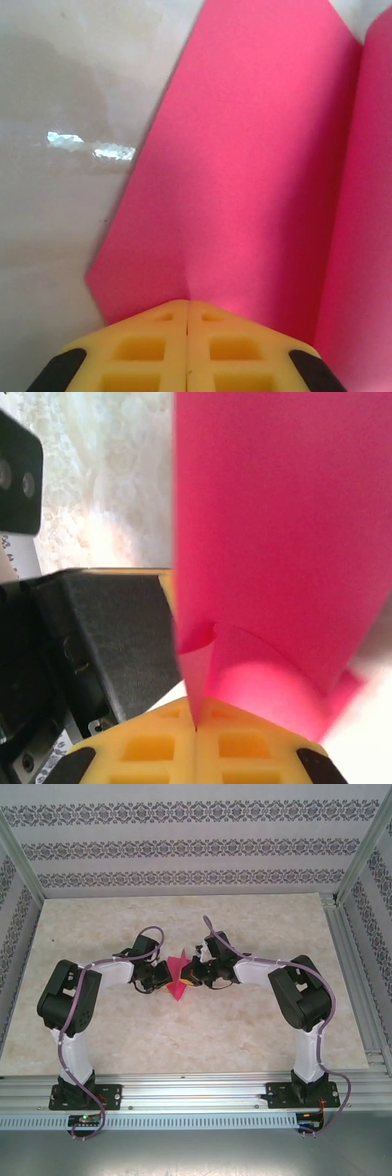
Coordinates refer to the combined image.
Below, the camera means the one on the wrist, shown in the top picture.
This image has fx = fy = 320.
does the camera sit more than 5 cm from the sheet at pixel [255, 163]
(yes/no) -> yes
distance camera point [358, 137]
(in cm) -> 9.3 cm
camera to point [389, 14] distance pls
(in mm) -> 87 mm
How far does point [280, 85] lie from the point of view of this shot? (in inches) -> 3.5 in
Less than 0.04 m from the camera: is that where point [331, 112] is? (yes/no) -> no
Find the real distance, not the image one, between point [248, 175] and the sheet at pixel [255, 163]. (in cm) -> 0.4 cm
